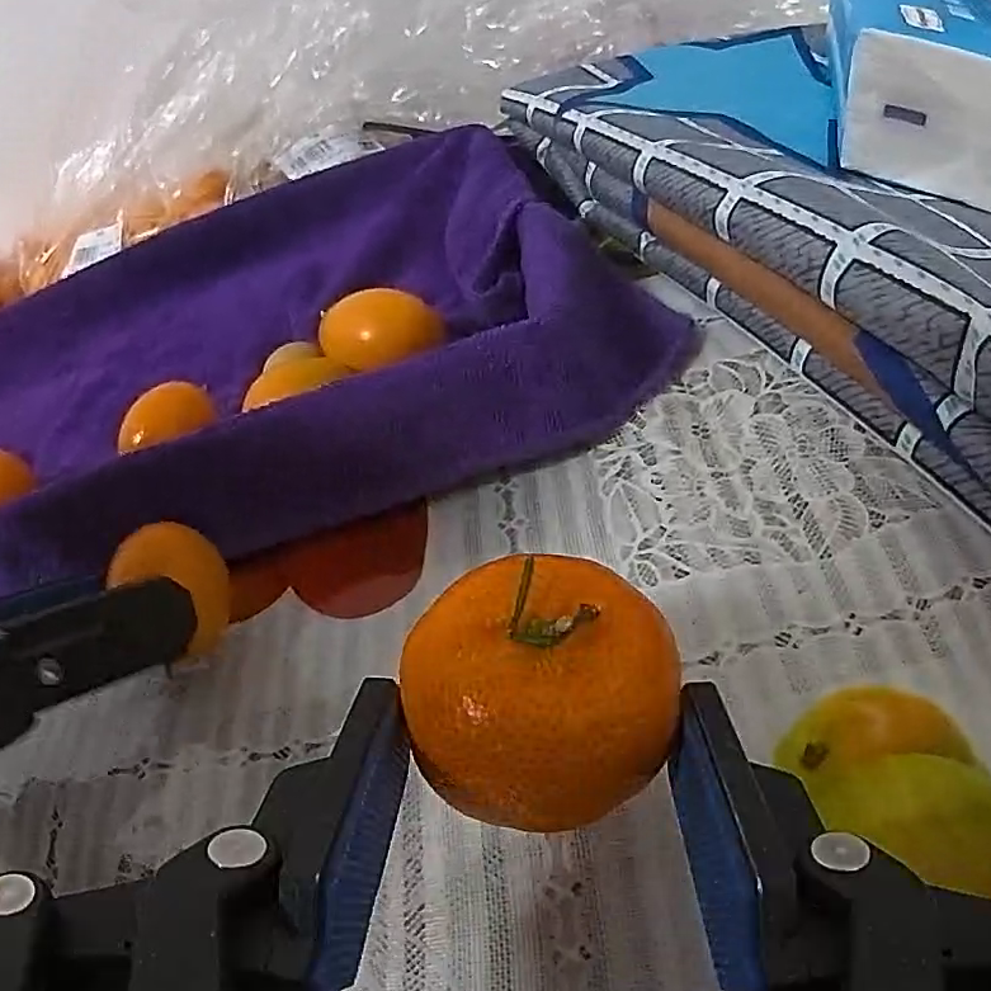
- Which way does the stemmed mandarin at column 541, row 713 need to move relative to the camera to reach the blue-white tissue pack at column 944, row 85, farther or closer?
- Farther.
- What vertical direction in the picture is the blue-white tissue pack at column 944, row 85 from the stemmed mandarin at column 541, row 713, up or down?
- Up.
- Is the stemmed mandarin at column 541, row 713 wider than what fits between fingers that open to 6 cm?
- Nope.
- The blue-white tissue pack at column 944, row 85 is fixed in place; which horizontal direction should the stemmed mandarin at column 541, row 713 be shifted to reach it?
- Right.
